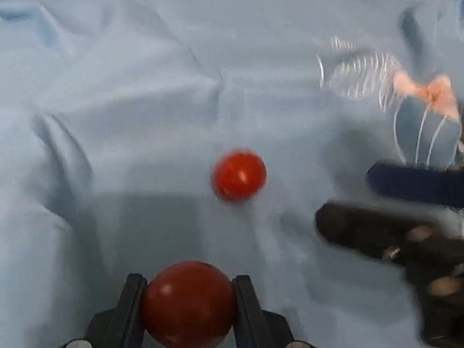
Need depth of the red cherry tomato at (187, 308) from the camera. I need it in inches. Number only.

3.8

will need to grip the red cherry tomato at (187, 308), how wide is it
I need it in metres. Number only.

0.029

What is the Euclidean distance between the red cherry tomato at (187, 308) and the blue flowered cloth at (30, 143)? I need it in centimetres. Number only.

11.6

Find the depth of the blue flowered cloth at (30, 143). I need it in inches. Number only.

6.1

